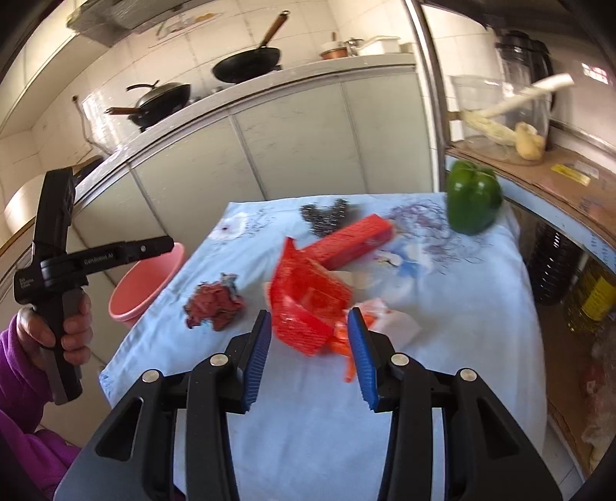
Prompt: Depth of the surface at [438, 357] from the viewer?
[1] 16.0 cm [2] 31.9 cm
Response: [1]

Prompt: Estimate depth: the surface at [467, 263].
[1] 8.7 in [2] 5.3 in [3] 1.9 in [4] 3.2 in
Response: [1]

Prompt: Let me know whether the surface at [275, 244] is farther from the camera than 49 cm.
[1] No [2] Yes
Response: [1]

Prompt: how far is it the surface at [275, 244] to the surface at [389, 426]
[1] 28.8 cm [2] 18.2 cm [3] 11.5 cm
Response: [1]

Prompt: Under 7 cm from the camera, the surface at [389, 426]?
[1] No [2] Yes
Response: [1]

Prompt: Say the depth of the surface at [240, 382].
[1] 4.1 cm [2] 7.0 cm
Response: [2]

